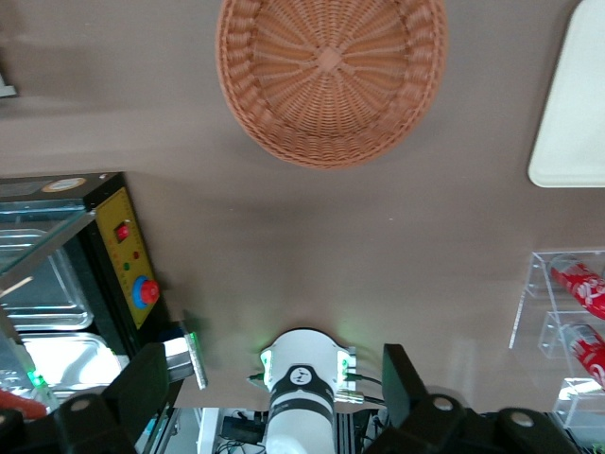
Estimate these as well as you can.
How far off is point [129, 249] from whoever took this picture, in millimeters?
Roughly 607 millimetres.

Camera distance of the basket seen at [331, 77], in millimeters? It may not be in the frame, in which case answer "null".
Roughly 517 millimetres.

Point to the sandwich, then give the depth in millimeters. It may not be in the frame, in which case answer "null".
null

